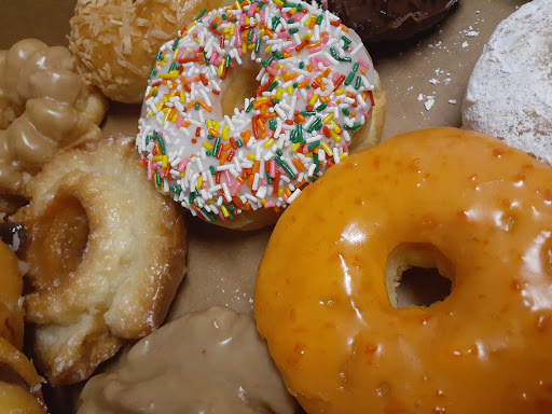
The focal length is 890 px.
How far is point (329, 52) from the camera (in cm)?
30.7
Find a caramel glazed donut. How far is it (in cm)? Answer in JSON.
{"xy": [96, 258], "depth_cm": 31.1}
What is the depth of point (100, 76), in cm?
34.2
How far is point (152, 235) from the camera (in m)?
0.32
